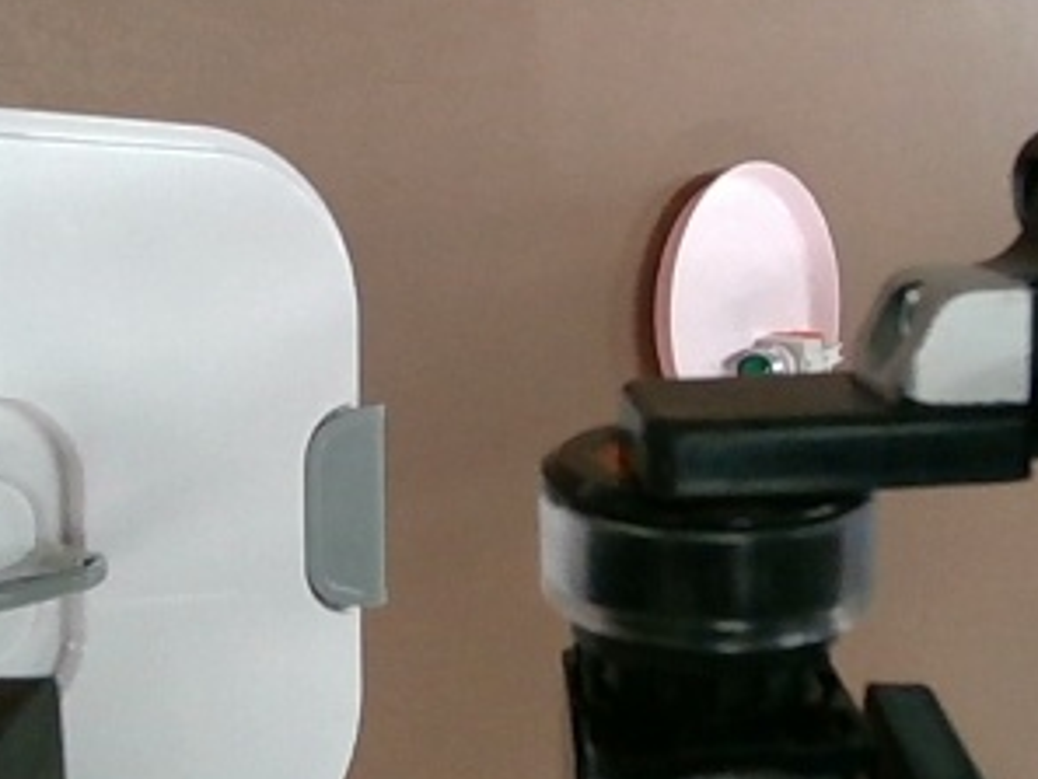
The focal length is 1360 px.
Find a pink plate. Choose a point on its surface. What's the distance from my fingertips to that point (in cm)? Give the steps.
Where the fingertips would meet: pixel (460, 757), depth ≈ 16.4 cm
Pink plate: pixel (749, 267), depth ≈ 84.3 cm
Forward = object depth - fingertip depth = 84.3 - 16.4 = 67.9 cm
Right of the fingertips ≈ 13.7 cm
Down from the fingertips ≈ -4.9 cm
Distance = √(forward² + right² + down²) = √(67.9² + 13.7² + (-4.9)²) = 69.4 cm
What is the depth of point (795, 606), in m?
0.166
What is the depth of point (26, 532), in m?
0.354
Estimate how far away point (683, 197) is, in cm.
81.3
